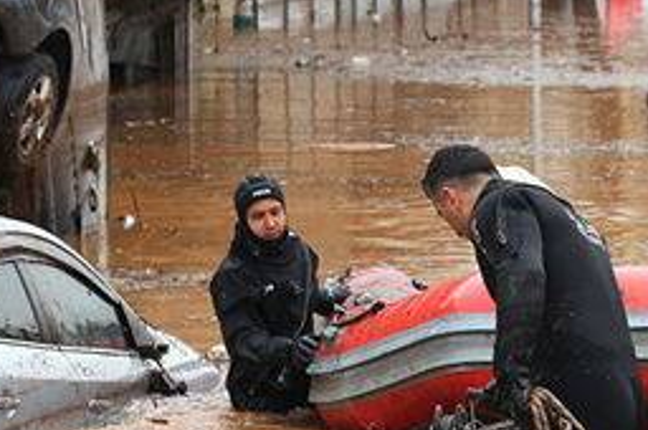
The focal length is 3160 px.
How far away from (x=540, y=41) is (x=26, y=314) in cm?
3429

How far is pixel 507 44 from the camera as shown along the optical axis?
45.7 metres

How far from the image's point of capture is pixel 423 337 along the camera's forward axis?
11.6 meters

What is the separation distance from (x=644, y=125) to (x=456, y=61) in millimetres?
10614

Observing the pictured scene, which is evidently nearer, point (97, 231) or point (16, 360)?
point (16, 360)

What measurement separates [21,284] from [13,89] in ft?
19.7

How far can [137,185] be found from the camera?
25197mm

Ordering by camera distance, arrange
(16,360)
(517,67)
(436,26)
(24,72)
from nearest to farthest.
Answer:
1. (16,360)
2. (24,72)
3. (517,67)
4. (436,26)

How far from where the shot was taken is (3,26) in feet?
58.5

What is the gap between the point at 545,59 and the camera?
41.9 m

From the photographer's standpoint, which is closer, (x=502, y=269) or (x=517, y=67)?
(x=502, y=269)

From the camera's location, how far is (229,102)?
33900 mm

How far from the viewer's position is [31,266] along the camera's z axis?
12397 millimetres

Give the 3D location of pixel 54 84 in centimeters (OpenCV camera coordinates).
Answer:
(-158, -76, 1863)

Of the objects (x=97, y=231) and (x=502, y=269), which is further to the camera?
(x=97, y=231)

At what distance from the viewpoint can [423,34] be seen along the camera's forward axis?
48.8 meters

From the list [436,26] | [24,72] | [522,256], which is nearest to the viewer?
[522,256]

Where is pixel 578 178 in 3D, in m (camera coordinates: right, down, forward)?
(2.06, -0.30, 25.51)

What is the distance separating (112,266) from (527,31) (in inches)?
1167

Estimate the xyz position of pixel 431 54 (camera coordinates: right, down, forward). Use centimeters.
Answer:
(146, -219, 4298)

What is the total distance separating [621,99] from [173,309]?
16.9 meters

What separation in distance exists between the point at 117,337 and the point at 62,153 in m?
6.43

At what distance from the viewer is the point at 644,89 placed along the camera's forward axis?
3608 centimetres
